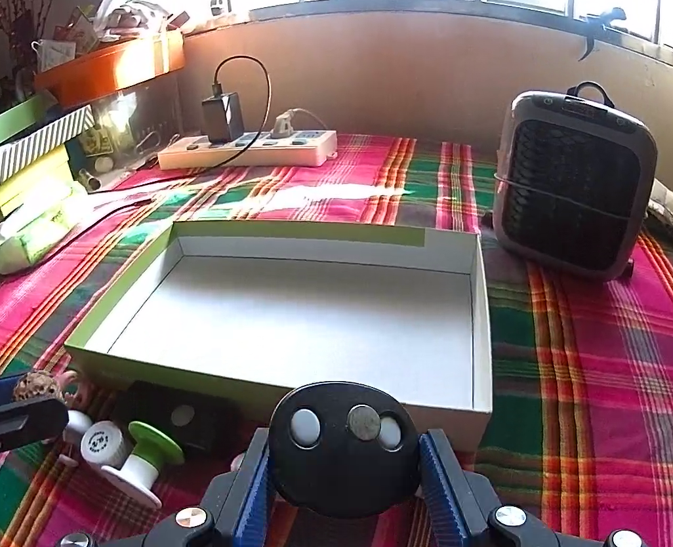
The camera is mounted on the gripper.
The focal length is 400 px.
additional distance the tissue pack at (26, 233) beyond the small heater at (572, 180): 0.113 m
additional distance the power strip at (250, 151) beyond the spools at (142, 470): 0.346 m
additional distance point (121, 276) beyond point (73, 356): 0.051 m
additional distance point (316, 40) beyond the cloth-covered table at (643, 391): 0.394 m
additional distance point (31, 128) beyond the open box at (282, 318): 0.229 m
